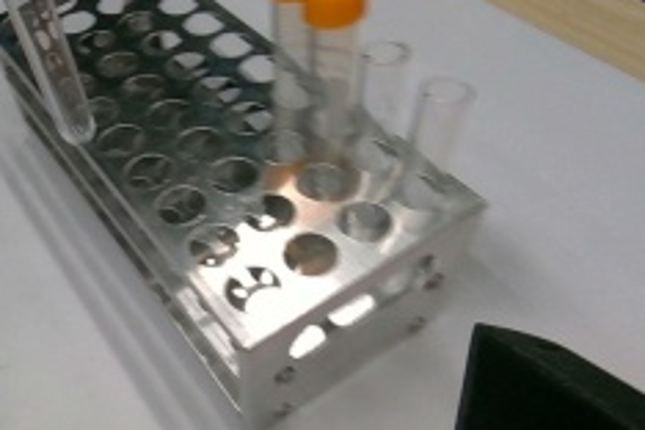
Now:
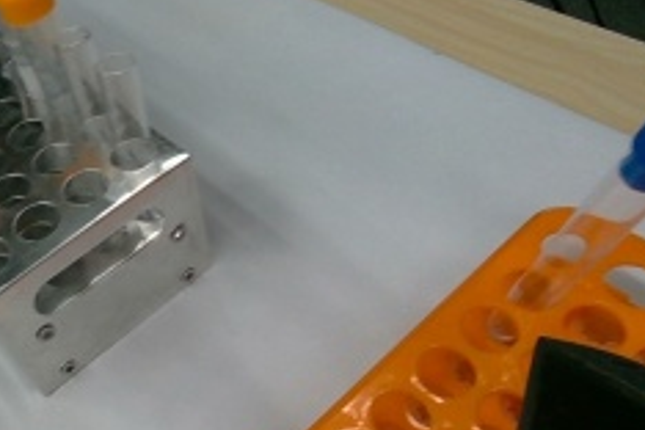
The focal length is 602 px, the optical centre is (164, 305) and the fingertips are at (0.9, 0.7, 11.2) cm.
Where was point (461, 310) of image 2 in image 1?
out of view
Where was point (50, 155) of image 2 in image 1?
[315, 177]
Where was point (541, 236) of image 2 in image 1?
out of view
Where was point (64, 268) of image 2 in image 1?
[335, 310]
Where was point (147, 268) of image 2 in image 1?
[391, 316]
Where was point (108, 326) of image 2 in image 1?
[332, 372]
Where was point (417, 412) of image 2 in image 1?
out of view
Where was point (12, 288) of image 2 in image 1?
[288, 328]
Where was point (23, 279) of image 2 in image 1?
[299, 320]
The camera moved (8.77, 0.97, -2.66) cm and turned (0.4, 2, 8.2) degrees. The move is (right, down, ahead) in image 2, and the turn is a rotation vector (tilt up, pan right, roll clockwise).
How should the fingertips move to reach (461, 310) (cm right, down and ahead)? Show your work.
In image 1: out of view, so can't triangulate
Depth by eye ≈ 20.6 cm
Right of the camera = (x - centre x) × depth / focal length = (461 - 164) × 20.6 / 602 = 10.2 cm
Down from the camera = (y - centre y) × depth / focal length = (310 - 305) × 20.6 / 602 = 0.2 cm
From the fingertips = (right, down, depth) - fingertips = (10.2, 0.2, 20.6) - (0.9, 0.7, 11.2) = (9.3, -0.5, 9.4) cm
Would the fingertips close on that exact spot? no
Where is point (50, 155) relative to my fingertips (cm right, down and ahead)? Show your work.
In image 1: (315, 177)
Lens distortion: small
Corrected for the turn = (315, 177) rotated by (-0.4, -2, -8.2) degrees = (273, 164)
Shift in x = 273 - 50 = 223 px
Pixels from centre = 273 - 164 = 109 px
Depth = (focal length × move right - pixels from centre × move ahead) / shift = (602 × 8.77 - 109 × (-2.66)) / 223 = (5279.54 - (-289.94)) / 223 = 5569.48 / 223 = 25.0 cm
Right of the camera = (x - centre x) × depth / focal length = (50 - 164) × 25.0 / 602 = -4.7 cm
Down from the camera = (y - centre y) × depth / focal length = (155 - 305) × 25.0 / 602 = -6.2 cm
From the fingertips = (right, down, depth) - fingertips = (-4.7, -6.2, 25.0) - (0.9, 0.7, 11.2) = (-5.6, -6.9, 13.8) cm
Would the fingertips close on that exact spot? no
